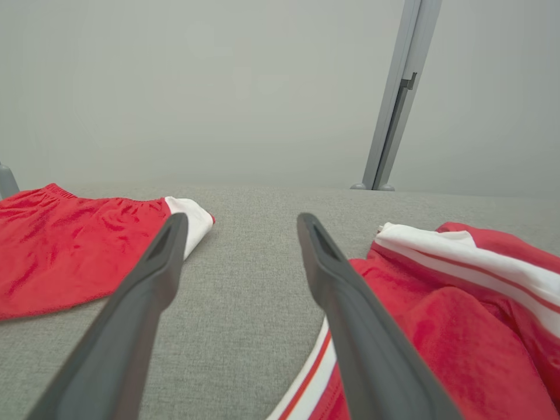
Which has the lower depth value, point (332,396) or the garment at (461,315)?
Point (332,396).
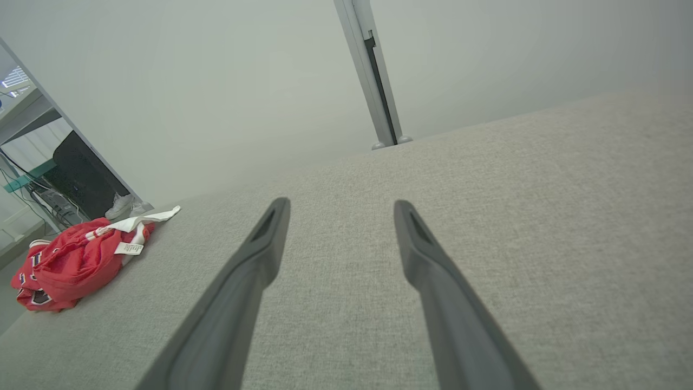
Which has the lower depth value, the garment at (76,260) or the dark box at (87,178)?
The garment.
